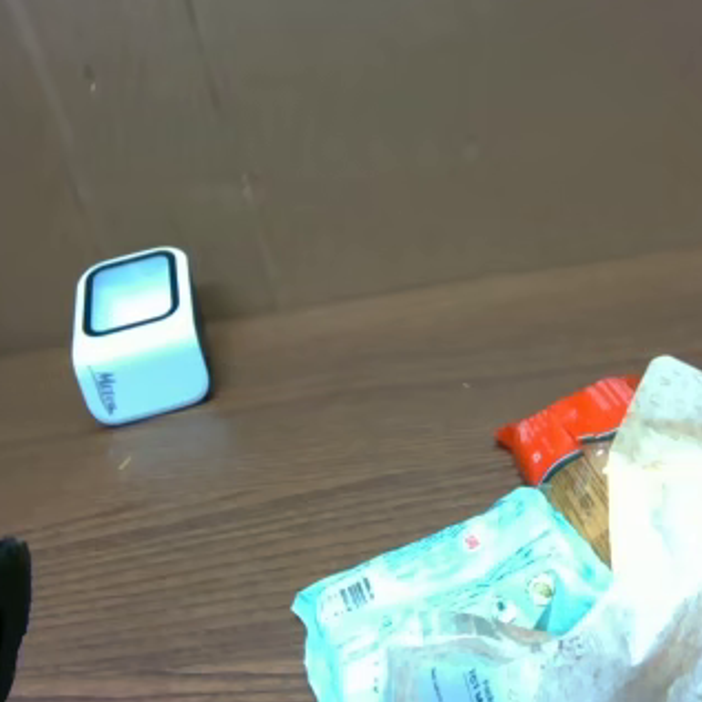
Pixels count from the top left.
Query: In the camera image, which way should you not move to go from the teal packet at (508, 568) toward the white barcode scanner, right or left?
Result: right
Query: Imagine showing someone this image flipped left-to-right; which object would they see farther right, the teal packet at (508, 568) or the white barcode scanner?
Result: the white barcode scanner
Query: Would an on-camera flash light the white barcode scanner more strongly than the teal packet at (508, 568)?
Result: no
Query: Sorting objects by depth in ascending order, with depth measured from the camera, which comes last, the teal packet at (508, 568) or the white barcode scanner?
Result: the white barcode scanner
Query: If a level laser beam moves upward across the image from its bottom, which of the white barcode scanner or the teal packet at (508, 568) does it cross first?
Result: the teal packet
